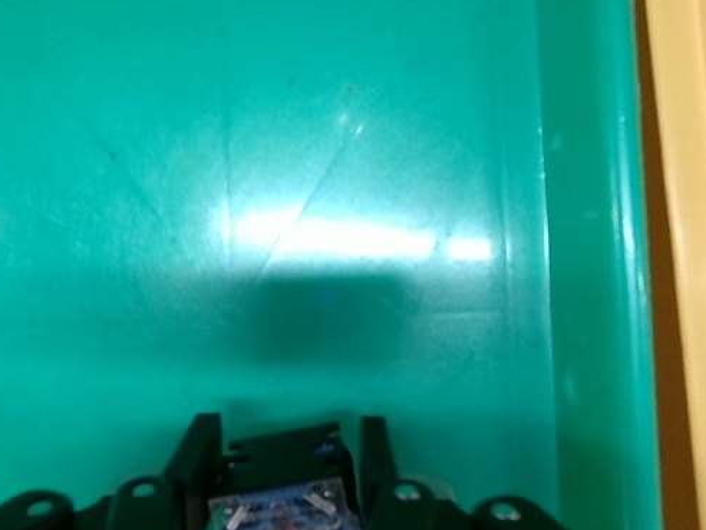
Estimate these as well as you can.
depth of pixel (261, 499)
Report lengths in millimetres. 138
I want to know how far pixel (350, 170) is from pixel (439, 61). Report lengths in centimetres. 4.9
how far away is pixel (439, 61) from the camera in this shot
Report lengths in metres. 0.189
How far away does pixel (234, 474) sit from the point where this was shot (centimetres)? 14.8
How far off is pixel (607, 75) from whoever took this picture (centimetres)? 17.3
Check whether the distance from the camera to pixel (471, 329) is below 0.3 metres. yes
